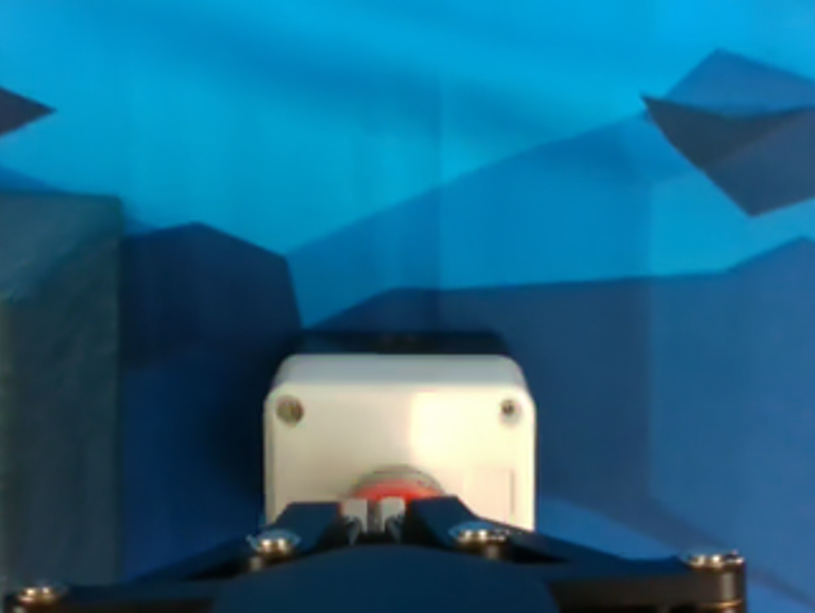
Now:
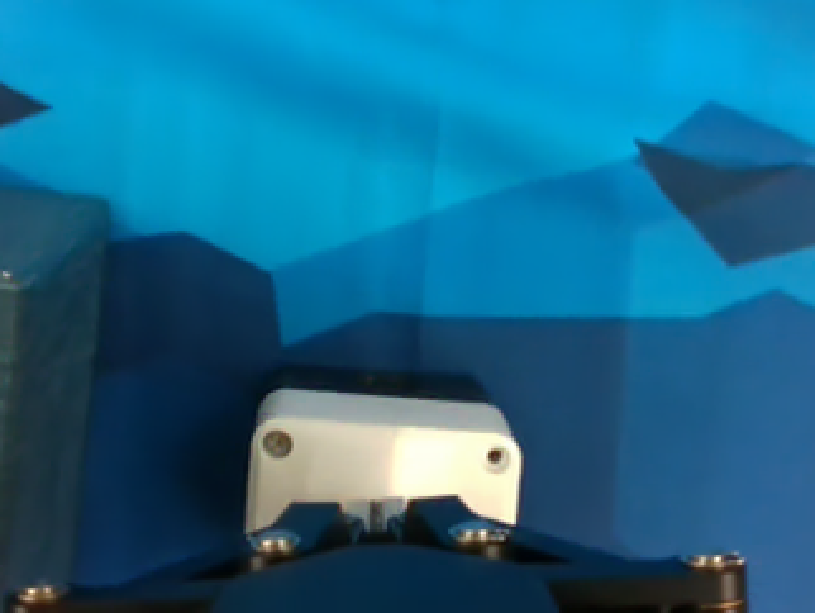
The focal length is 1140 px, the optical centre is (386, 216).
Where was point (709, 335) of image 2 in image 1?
[733, 288]
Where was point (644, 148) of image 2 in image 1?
[650, 103]
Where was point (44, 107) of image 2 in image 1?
[48, 110]
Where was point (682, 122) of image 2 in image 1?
[688, 74]
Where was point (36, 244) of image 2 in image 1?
[30, 252]
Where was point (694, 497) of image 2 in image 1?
[729, 452]
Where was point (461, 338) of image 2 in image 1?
[481, 308]
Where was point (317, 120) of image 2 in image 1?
[318, 101]
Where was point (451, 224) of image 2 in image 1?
[461, 195]
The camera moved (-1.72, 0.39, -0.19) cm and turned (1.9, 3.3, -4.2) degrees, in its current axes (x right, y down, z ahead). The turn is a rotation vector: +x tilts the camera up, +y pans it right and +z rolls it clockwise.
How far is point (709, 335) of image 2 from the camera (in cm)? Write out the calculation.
In image 1: (733, 288)
Lens distortion: small
With the camera's turn undone = (733, 288) rotated by (-1.9, -3.3, 4.2) degrees = (656, 347)
Shift in x = 656 - 709 = -53 px
Pixels from centre = 656 - 386 = 270 px
Depth = (focal length * move right - pixels from centre * move ahead) / shift = (1140 * (-1.72) - 270 * (-0.19)) / (-53) = (-1960.8 - (-51.3)) / (-53) = -1909.5 / (-53) = 36.0 cm
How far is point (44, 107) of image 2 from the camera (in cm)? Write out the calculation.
In image 1: (48, 110)
Lens distortion: small
With the camera's turn undone = (48, 110) rotated by (-1.9, -3.3, 4.2) degrees = (-16, 119)
Shift in x = -16 - 44 = -60 px
Pixels from centre = -16 - 386 = -402 px
Depth = (focal length * move right - pixels from centre * move ahead) / shift = (1140 * (-1.72) - (-402) * (-0.19)) / (-60) = (-1960.8 - 76.38) / (-60) = -2037.18 / (-60) = 34.0 cm
